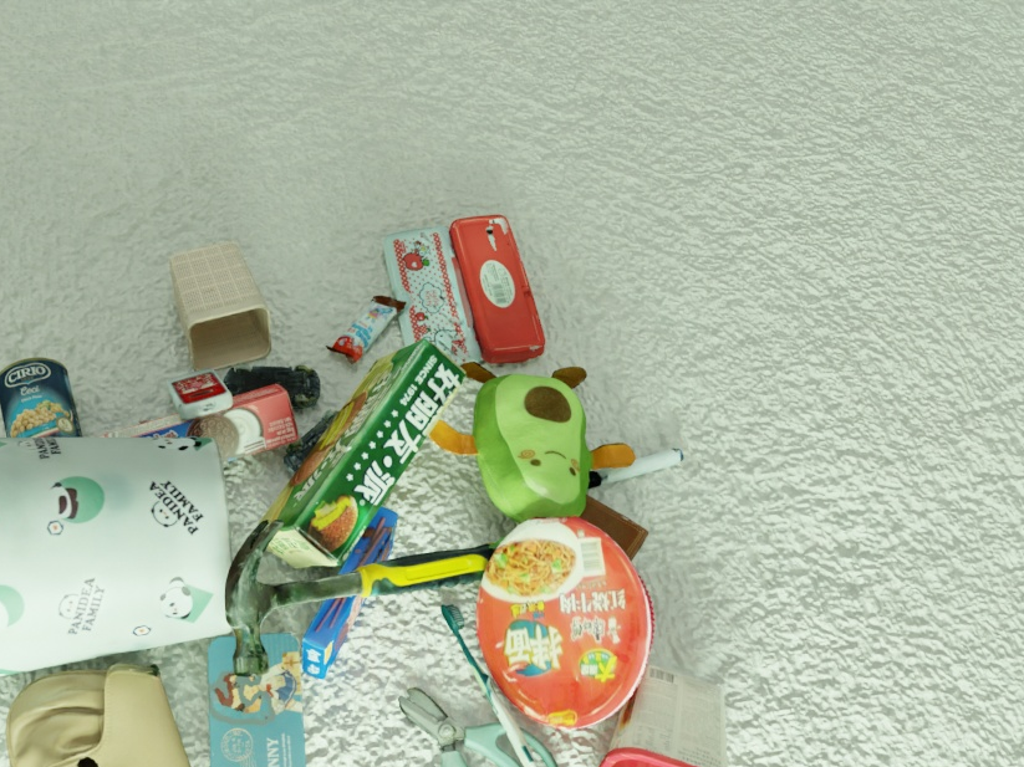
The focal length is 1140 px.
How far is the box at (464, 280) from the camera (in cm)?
130.8
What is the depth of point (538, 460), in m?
1.12
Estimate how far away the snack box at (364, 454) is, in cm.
112.5
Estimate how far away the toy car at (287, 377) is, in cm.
123.3
